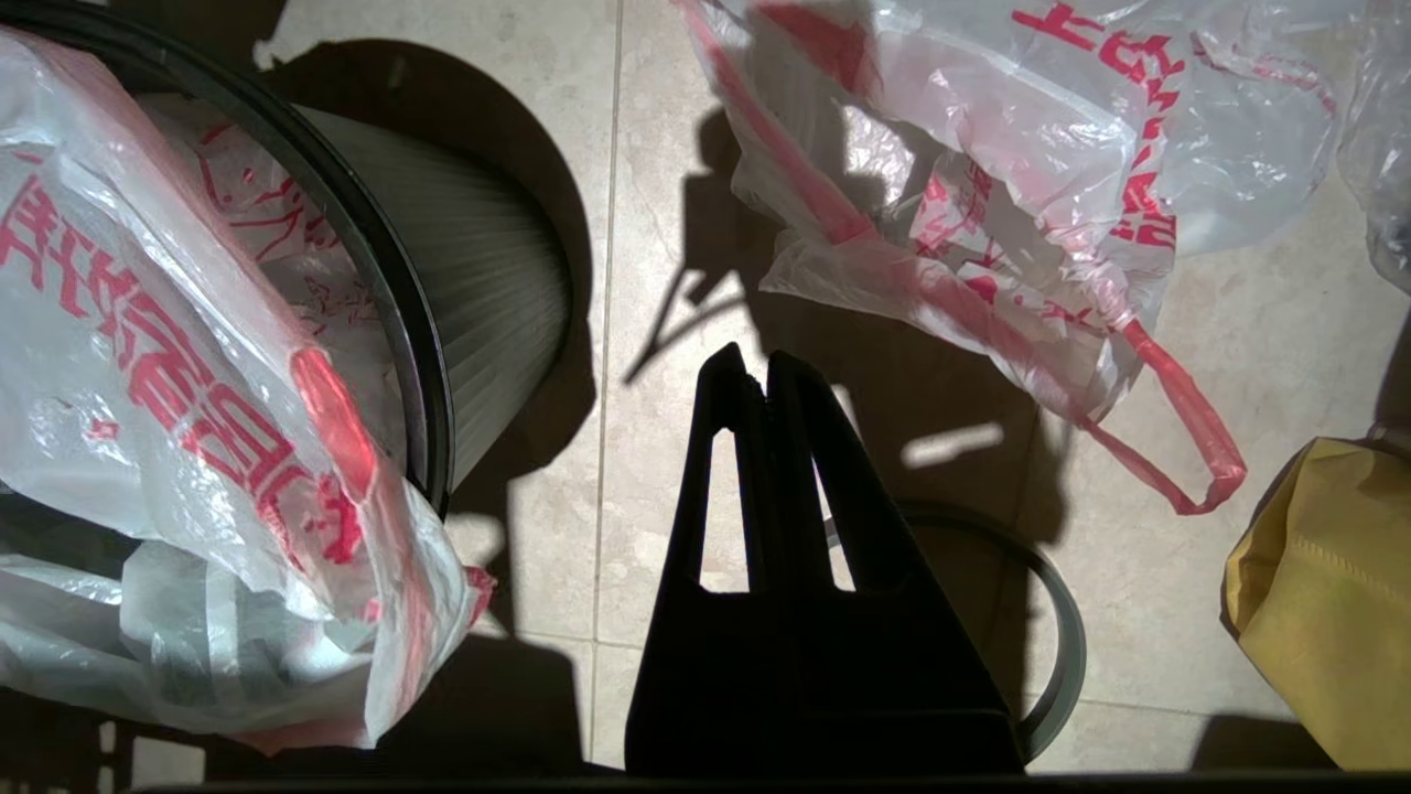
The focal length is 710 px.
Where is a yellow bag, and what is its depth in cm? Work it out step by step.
Pixel: (1320, 558)
Edges: (1317, 439), (1317, 740)
Span in the image = 740 − 439 = 301 px
True span ≈ 20.5 cm
Depth = focal length × true span ÷ span in the image = 710 × 20.5 ÷ 301 = 48.4 cm
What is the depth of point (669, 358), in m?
0.501
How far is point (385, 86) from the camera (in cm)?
46.6
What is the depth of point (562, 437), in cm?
52.5
